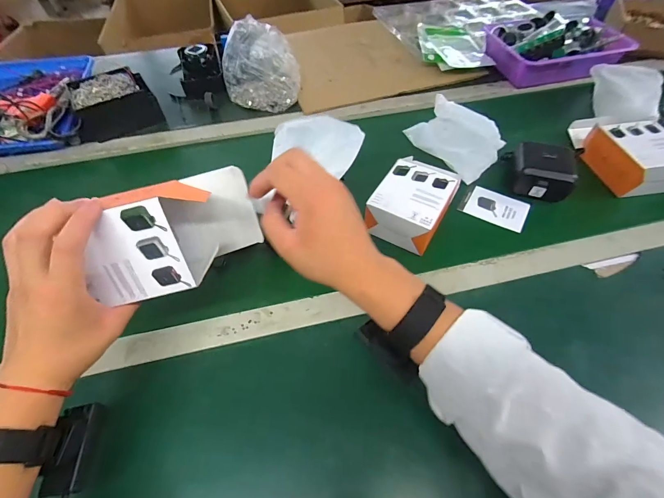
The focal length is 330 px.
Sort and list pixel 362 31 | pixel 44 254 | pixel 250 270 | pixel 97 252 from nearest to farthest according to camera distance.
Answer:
1. pixel 44 254
2. pixel 97 252
3. pixel 250 270
4. pixel 362 31

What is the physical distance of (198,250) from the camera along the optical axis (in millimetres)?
380

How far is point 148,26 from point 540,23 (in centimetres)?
179.0

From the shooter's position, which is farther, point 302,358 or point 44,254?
point 302,358

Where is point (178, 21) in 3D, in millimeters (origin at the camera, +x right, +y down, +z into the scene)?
(-767, -1132, 1627)

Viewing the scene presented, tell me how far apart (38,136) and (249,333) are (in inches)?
23.61

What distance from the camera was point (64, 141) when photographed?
0.65 m

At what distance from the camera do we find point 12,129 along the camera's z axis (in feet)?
2.06

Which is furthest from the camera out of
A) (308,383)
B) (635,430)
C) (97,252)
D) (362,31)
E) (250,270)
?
(362,31)

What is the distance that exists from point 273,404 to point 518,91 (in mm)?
821

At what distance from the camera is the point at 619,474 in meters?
0.21

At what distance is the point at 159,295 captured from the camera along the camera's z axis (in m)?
0.33

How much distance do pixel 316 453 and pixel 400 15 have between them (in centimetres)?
114.0

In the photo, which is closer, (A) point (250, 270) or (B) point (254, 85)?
(A) point (250, 270)

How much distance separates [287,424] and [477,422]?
198mm

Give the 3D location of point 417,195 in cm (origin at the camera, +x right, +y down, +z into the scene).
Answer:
(12.2, -7.7, 46.9)

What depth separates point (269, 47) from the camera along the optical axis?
70.9 cm

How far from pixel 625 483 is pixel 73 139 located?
0.91m

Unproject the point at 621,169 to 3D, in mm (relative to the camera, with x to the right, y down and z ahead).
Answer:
(473, -130, 534)

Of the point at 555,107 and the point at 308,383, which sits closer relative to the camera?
the point at 308,383

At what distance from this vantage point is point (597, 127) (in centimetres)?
57.4

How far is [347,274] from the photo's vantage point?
0.897 feet

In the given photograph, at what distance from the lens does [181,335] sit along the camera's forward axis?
40.9cm
